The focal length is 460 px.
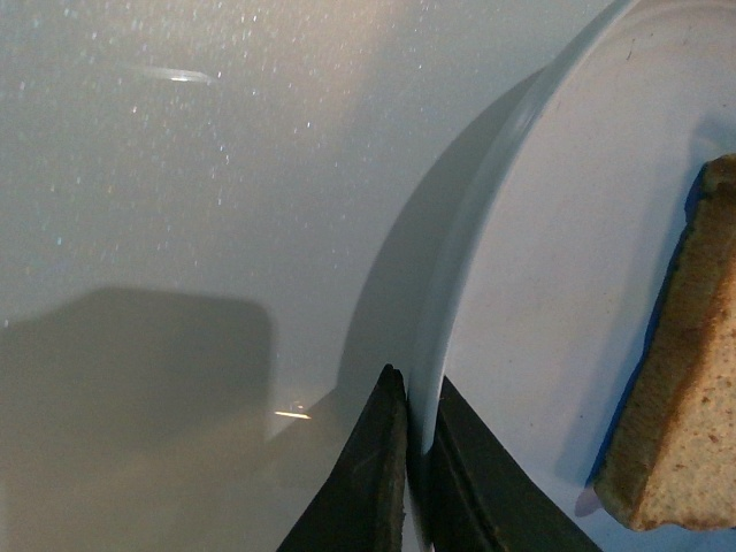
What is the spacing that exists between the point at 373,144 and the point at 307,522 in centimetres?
7.5

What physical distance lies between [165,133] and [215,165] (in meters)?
0.01

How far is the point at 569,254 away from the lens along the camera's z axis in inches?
4.58

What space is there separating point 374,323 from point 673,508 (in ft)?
0.33

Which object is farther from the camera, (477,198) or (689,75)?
(689,75)

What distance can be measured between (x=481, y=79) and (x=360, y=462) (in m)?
0.09

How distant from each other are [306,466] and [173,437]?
0.106 ft

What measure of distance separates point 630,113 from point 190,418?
129 mm

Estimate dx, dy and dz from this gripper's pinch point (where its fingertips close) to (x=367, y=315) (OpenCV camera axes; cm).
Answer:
(-0.9, -1.4, 0.7)

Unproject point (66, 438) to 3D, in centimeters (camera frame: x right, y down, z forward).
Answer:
(-6.1, 3.2, 9.2)

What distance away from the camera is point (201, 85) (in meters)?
0.09

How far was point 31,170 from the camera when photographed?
0.259 ft

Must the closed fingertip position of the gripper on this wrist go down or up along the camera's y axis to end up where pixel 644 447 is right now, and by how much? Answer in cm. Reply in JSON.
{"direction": "down", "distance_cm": 2.4}

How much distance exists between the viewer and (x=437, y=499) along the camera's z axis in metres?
0.07

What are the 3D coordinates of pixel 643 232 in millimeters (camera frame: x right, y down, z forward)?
(78, -14, 128)

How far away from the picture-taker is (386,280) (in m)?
0.11

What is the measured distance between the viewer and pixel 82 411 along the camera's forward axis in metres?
0.09

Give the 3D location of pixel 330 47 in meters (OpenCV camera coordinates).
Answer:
(-0.008, -0.048, 0.094)

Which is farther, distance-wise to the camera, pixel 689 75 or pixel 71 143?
pixel 689 75

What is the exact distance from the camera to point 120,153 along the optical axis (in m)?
0.08

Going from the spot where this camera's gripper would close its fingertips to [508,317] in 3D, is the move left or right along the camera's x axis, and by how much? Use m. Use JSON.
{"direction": "right", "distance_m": 0.025}

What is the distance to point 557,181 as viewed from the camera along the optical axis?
10.9cm

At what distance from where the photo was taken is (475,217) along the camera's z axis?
0.08 m

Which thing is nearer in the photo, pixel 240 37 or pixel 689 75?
pixel 240 37

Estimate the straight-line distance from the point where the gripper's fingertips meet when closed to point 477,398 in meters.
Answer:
0.02
